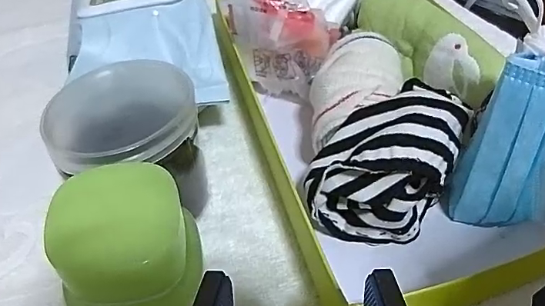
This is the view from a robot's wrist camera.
How far does the camera sit from the striped black-and-white roll at <383, 167> in inches? 7.2
To grasp the striped black-and-white roll at <383, 167>, what opening width is needed in inches? 2.1
If you measured the striped black-and-white roll at <383, 167> with a tape, what would you get along its longest side in inches? 3.0
